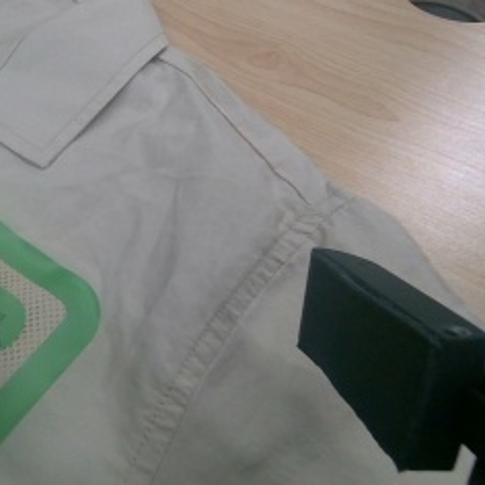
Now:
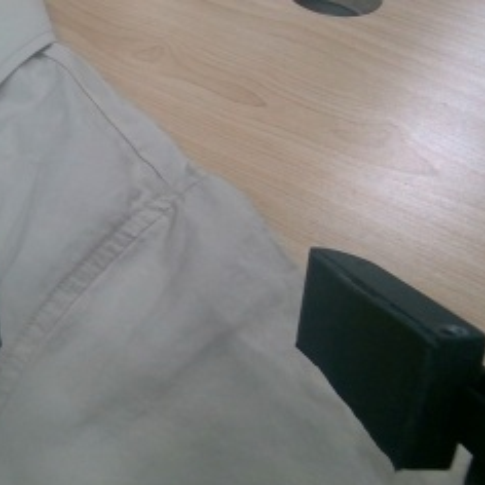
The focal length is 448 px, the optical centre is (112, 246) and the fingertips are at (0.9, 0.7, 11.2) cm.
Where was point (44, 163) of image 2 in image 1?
[180, 178]
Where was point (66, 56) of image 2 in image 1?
[184, 61]
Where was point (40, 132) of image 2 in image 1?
[169, 144]
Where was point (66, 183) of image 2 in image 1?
[212, 203]
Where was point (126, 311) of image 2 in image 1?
[284, 343]
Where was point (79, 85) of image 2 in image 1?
[203, 93]
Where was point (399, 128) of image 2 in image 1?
out of view
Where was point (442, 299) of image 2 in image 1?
out of view
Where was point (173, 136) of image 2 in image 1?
[305, 152]
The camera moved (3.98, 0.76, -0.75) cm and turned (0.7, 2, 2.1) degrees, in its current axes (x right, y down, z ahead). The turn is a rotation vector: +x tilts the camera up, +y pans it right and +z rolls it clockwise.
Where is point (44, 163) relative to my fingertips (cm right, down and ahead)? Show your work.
In image 1: (180, 178)
Lens distortion: small
With the camera's turn undone = (180, 178) rotated by (-0.7, -2, -2.1) degrees = (162, 182)
Parallax in x = 162 - 44 = 118 px
Pixels from centre = 162 - 112 = 50 px
Depth = (focal length · move right - pixels from centre · move ahead) / parallax = (448 · 3.98 - 50 · (-0.75)) / 118 = (1783.04 - (-37.5)) / 118 = 1820.54 / 118 = 15.4 cm
Right of the camera = (x - centre x) · depth / focal length = (44 - 112) · 15.4 / 448 = -2.3 cm
Down from the camera = (y - centre y) · depth / focal length = (163 - 246) · 15.4 / 448 = -2.9 cm
Offset = (right, down, depth) - fingertips = (-2.3, -2.9, 15.4) - (0.9, 0.7, 11.2) = (-3.2, -3.6, 4.2) cm
Is that point where the fingertips would close? no
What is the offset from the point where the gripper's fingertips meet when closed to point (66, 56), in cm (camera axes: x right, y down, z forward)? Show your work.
In image 1: (184, 61)
Lens distortion: small
With the camera's turn undone = (184, 61) rotated by (-0.7, -2, -2.1) degrees = (161, 66)
Parallax in x = 161 - 66 = 95 px
Pixels from centre = 161 - 112 = 49 px
Depth = (focal length · move right - pixels from centre · move ahead) / parallax = (448 · 3.98 - 49 · (-0.75)) / 95 = (1783.04 - (-36.75)) / 95 = 1819.79 / 95 = 19.2 cm
Right of the camera = (x - centre x) · depth / focal length = (66 - 112) · 19.2 / 448 = -2.0 cm
Down from the camera = (y - centre y) · depth / focal length = (56 - 246) · 19.2 / 448 = -8.1 cm
Offset = (right, down, depth) - fingertips = (-2.0, -8.1, 19.2) - (0.9, 0.7, 11.2) = (-2.9, -8.8, 8.0) cm
Is that point where the fingertips would close? no
